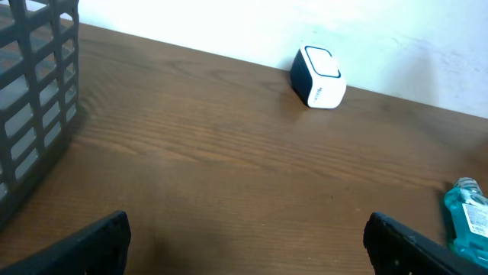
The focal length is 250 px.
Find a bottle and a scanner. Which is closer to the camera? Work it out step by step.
Bottle: pixel (466, 218), depth: about 32.4 cm
Scanner: pixel (318, 76), depth: about 47.2 cm
Compare the depths: 32.4 < 47.2
Closer to the camera: bottle
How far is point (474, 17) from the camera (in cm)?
57.0
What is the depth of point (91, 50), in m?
0.427
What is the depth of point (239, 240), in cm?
24.9
